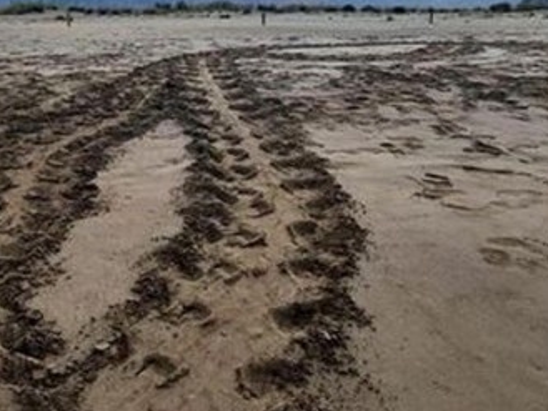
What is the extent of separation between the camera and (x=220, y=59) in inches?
539

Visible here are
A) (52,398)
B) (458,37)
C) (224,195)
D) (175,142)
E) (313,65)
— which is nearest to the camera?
(52,398)

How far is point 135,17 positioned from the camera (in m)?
30.9

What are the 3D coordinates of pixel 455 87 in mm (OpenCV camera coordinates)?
(2607, -1735, 10507)

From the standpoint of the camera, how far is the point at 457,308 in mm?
3598

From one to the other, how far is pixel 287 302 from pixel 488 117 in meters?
5.58

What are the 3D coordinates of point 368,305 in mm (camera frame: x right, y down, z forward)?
(468, 507, 3563)

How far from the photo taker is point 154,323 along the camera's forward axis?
3.23m

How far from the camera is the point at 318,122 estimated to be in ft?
25.1

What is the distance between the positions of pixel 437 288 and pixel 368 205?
1270mm

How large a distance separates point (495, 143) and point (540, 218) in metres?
2.20

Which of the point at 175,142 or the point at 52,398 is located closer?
the point at 52,398

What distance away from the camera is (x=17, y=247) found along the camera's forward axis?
396 centimetres

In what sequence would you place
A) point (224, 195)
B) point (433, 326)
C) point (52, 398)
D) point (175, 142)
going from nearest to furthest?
point (52, 398), point (433, 326), point (224, 195), point (175, 142)

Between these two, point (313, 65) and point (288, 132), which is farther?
point (313, 65)

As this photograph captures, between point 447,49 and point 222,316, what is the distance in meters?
14.5

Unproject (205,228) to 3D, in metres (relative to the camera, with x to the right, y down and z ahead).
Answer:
(-0.45, 0.15, 4.39)

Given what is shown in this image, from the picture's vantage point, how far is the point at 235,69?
1211 centimetres

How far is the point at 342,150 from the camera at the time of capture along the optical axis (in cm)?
642

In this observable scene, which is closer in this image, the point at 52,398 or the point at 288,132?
the point at 52,398

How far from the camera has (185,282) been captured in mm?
3678

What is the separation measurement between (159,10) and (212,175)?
3240cm

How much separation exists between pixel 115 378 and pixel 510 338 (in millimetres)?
1831
